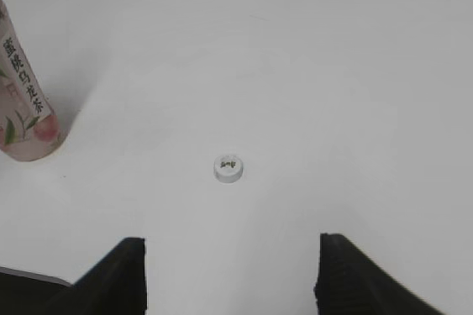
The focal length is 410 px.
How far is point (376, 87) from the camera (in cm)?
50.9
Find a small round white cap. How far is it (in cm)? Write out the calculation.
Position in the image: (229, 170)
Edge pixels: (213, 169), (243, 169)
Span in pixels = 243 − 213 = 30 px
Actual span ≈ 3.0 cm
Depth = focal length × actual span ÷ span in pixels = 410 × 3.0 ÷ 30 = 41.0 cm
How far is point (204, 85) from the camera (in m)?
0.51
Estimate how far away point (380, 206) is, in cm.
40.7
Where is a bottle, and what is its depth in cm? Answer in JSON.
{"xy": [9, 87], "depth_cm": 36.7}
